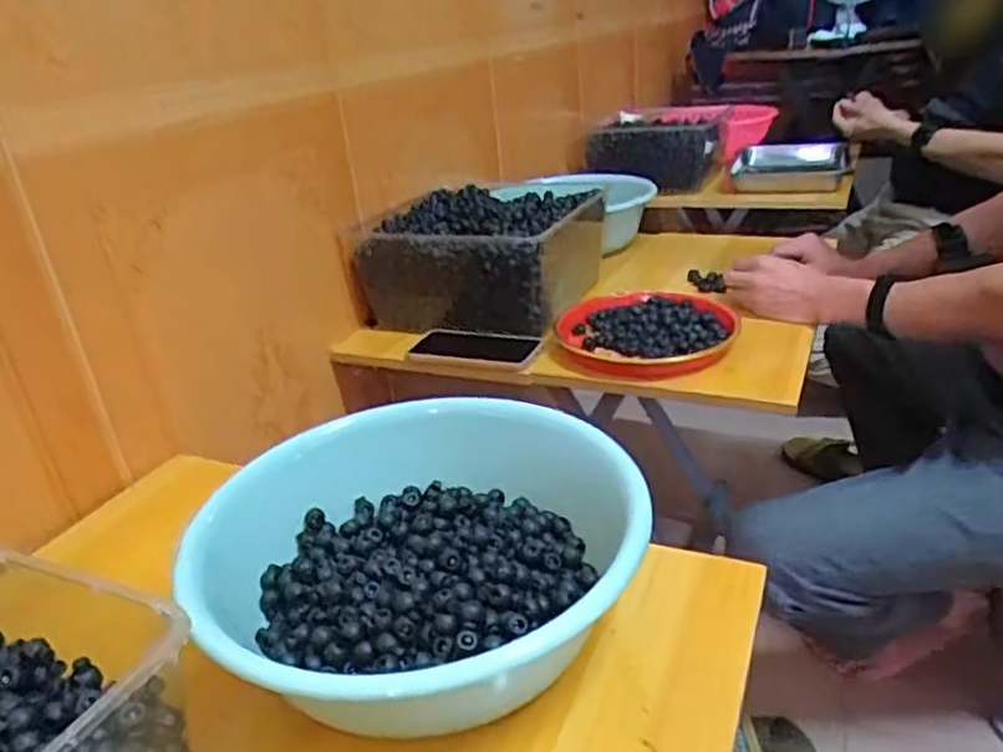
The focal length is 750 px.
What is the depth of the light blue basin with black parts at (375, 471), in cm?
51.5
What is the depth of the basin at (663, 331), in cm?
92.7
